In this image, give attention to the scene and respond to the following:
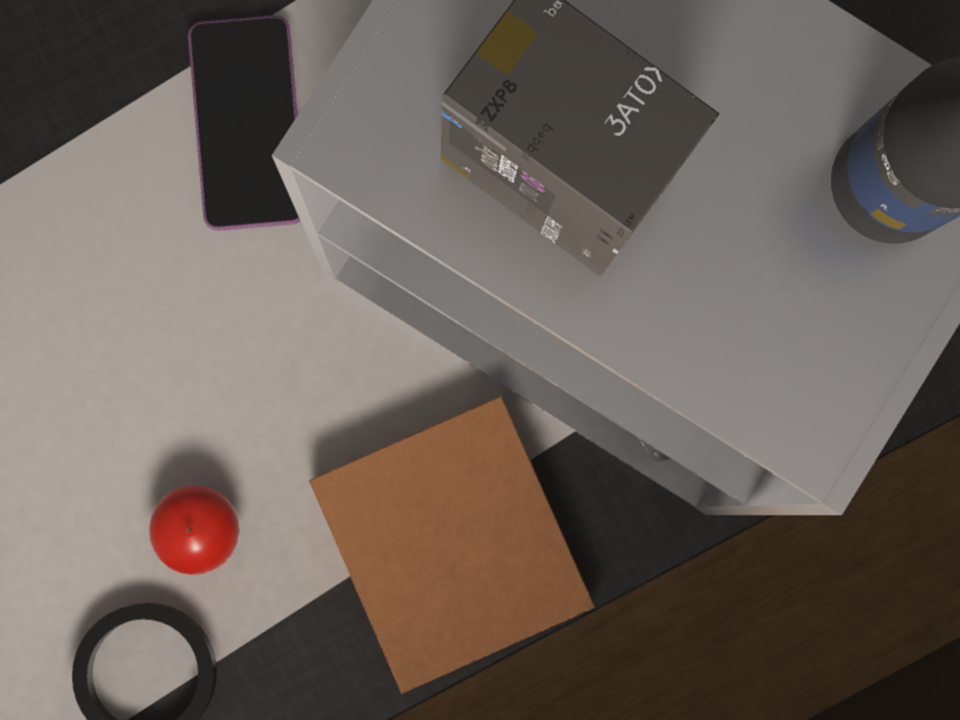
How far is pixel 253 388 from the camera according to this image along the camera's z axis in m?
1.454

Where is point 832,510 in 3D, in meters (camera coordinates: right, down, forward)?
(0.168, 0.072, 0.979)

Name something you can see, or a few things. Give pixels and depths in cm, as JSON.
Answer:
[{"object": "phone", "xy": [242, 119], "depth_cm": 146.0}, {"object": "box", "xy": [569, 127], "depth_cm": 83.2}]

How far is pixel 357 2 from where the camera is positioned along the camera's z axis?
1477 millimetres

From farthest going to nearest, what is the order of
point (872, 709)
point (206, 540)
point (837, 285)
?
point (872, 709), point (206, 540), point (837, 285)

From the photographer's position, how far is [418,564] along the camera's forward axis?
1.407m

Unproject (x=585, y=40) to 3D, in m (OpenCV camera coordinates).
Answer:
(0.043, -0.130, 0.834)

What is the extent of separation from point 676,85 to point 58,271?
73.0 cm

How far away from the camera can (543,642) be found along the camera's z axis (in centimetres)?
212.7

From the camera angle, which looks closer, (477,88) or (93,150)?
(477,88)

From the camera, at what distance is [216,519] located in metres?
1.395

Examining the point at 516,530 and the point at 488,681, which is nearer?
the point at 516,530

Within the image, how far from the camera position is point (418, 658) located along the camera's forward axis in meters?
1.402

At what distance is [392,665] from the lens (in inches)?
55.16

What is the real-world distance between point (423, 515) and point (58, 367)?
0.281 metres

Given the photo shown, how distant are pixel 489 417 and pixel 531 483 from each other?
0.054 meters

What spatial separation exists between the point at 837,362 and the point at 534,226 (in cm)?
15.8

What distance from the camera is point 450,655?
1.403 m
